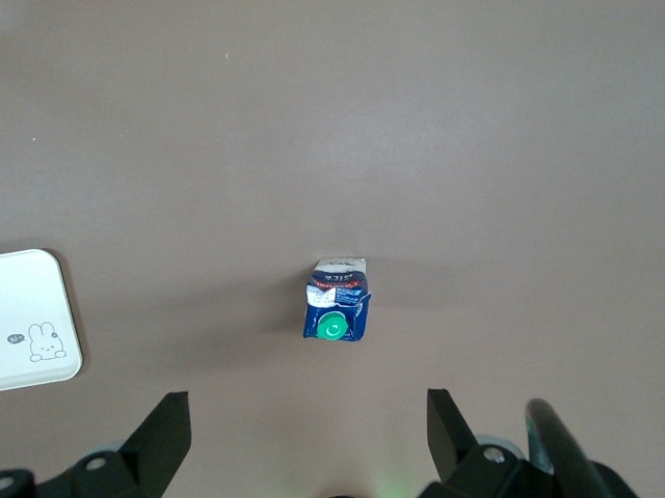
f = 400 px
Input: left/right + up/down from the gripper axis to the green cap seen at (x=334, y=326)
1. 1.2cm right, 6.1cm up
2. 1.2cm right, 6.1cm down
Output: 2
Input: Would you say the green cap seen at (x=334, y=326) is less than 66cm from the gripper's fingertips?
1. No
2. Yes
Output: 2
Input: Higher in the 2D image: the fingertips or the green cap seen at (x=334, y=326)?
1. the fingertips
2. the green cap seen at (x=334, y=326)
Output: 2
